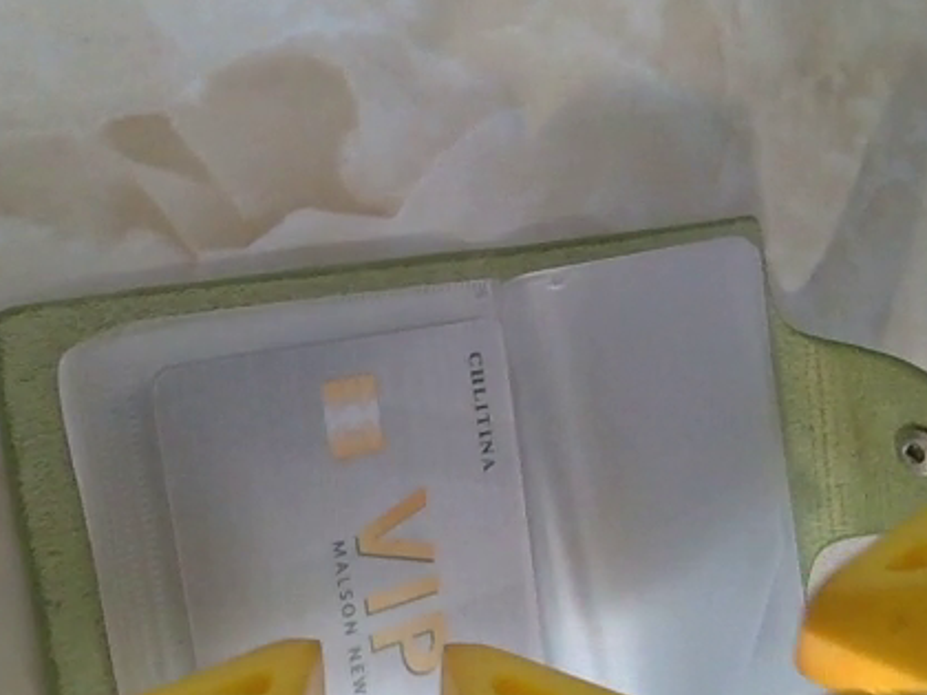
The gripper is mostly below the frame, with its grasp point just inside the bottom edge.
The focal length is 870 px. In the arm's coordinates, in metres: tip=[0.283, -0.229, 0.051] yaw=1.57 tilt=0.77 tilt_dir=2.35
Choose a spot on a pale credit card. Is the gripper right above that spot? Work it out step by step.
Pale credit card: at (343, 482)
Spot straight below the gripper: (254, 629)
Offset right in the image ≈ 0.013 m
Offset up in the image ≈ 0.020 m
Image right, in the arm's axes = (cos(yaw), sin(yaw)) = (cos(1.57), sin(1.57)) = (0.001, 1.000)
Image up, in the arm's axes = (-sin(yaw), cos(yaw)) = (-1.000, 0.001)
Move = offset right · image right + offset up · image up = 0.013 · (0.001, 1.000) + 0.020 · (-1.000, 0.001) = (-0.020, 0.013) m
Goal = tip + move = (0.283, -0.229) + (-0.020, 0.013) = (0.263, -0.216) m
Distance to move = √((-0.020)² + 0.013²) = 0.024 m
Lined up (within 0.02 m)? 0.024 ≥ 0.02, so no
